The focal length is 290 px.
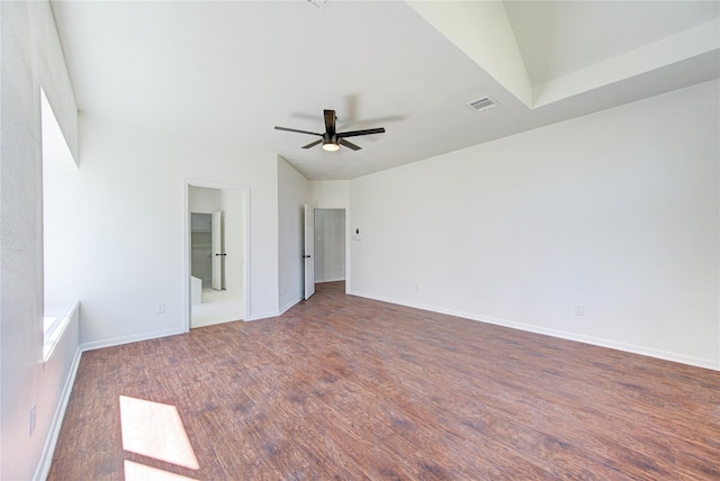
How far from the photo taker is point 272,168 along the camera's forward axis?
4.78 m

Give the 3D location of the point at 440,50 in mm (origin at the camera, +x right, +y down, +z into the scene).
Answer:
(639, -1516, 2305)

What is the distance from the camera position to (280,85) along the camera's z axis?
2797 mm

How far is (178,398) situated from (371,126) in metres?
3.50

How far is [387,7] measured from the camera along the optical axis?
6.19 ft

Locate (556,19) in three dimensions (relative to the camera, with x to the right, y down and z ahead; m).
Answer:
(1.91, -2.15, 2.81)

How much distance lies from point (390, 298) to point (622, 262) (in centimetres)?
367

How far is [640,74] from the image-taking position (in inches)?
107

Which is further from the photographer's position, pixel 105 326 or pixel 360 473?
pixel 105 326

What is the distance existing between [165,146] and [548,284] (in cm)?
541

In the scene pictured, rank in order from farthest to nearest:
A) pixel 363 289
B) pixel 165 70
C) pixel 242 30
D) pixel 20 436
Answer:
pixel 363 289 → pixel 165 70 → pixel 242 30 → pixel 20 436

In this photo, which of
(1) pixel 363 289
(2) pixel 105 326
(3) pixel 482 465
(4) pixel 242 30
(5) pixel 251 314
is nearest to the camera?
(3) pixel 482 465

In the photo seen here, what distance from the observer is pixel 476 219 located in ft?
15.2

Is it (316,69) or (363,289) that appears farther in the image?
(363,289)

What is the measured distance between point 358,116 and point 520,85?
5.87 ft

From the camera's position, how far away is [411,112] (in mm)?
3422

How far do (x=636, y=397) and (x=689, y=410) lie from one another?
11.2 inches

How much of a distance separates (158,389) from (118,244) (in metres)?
1.99

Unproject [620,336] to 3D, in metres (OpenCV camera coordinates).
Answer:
(2.98, 1.10, 3.31)

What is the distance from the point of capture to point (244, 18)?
197cm

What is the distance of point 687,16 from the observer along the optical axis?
2447 millimetres

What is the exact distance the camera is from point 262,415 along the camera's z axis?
82.7 inches

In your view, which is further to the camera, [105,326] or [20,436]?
[105,326]
